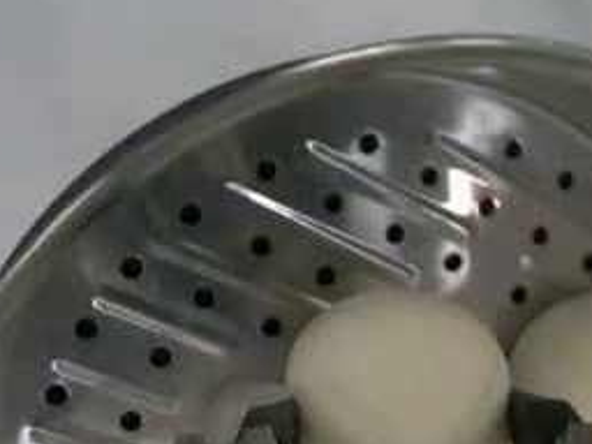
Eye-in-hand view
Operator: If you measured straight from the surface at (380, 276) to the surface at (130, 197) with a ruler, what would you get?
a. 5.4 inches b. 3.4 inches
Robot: b
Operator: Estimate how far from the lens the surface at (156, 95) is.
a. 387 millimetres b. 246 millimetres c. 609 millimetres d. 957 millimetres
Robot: a
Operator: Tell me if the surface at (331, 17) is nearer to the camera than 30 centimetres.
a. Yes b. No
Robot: b
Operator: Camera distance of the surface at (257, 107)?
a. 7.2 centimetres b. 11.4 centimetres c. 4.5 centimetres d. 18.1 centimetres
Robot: d
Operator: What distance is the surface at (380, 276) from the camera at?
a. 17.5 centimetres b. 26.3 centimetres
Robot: b
